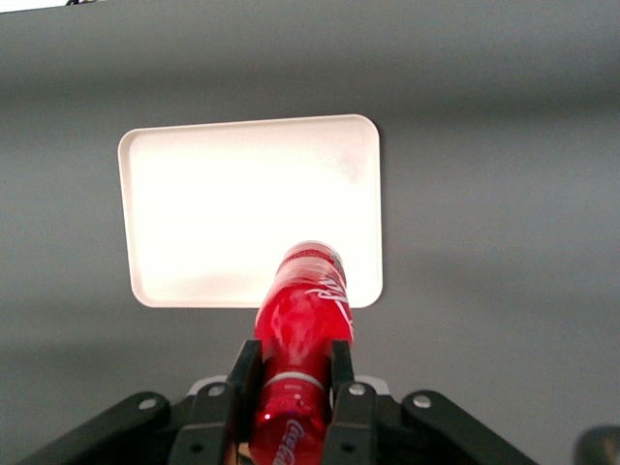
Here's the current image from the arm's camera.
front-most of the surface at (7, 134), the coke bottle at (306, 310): the coke bottle at (306, 310)
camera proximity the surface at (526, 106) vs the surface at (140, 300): the surface at (526, 106)
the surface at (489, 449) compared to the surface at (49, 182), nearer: the surface at (489, 449)
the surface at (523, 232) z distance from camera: 19.8 in
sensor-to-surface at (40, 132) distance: 22.1 in
